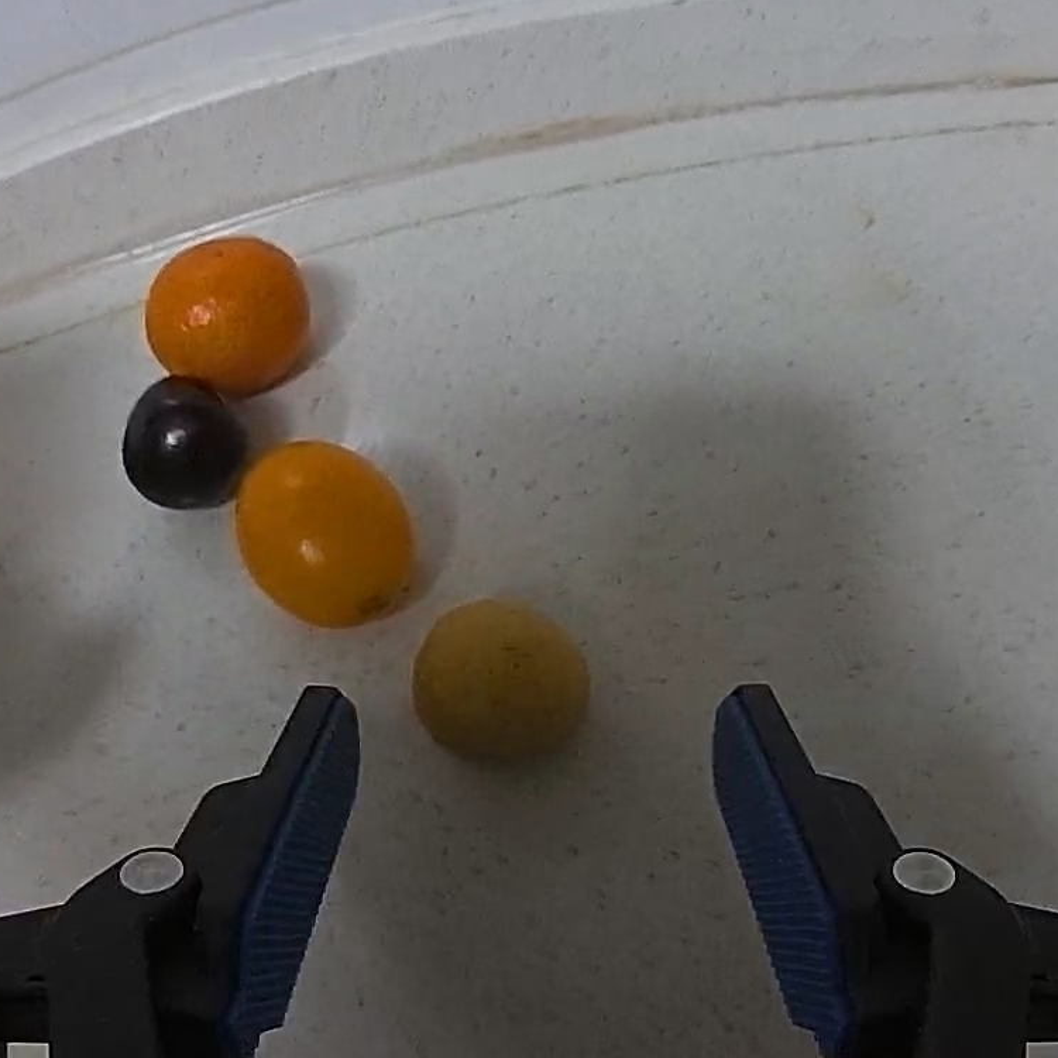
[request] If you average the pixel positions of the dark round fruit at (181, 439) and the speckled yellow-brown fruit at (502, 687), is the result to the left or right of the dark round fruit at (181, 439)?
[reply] right
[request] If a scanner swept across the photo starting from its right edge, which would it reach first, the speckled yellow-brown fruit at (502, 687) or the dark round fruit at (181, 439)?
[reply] the speckled yellow-brown fruit
